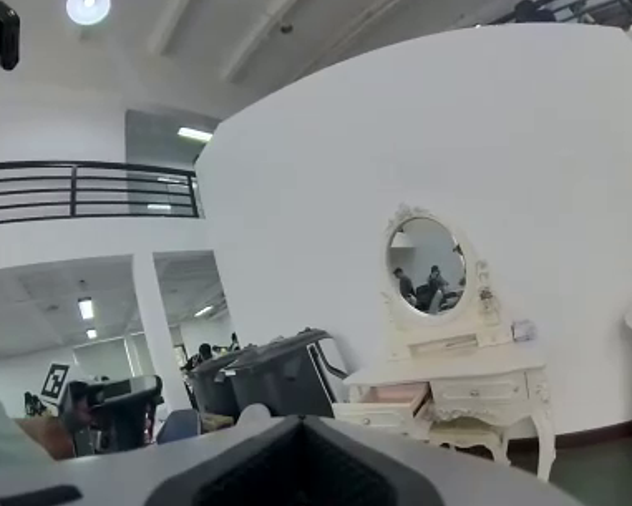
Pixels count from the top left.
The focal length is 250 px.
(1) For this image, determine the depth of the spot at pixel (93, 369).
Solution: That's 4.5 meters.
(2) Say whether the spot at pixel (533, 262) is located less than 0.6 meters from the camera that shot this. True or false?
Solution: False.
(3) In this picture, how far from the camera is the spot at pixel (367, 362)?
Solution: 1.7 meters from the camera.
